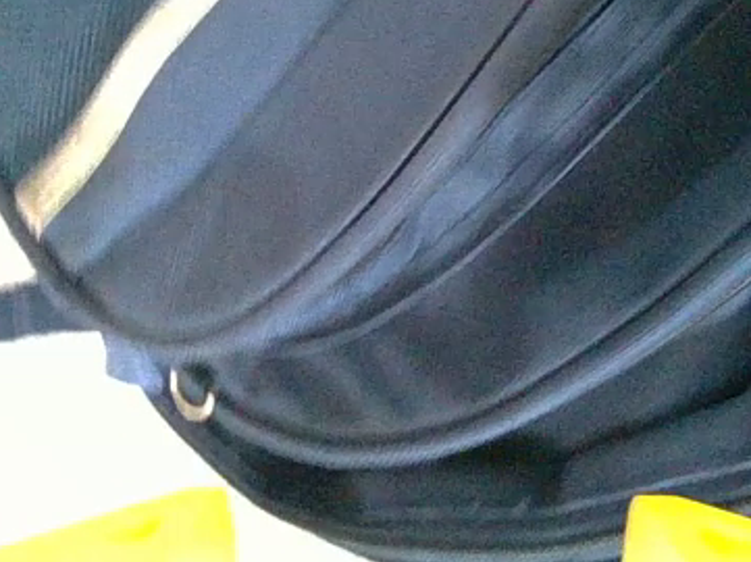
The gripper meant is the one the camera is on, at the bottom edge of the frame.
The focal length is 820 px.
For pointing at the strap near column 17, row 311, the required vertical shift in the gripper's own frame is down.
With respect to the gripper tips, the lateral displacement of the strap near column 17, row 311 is 0.170m left.
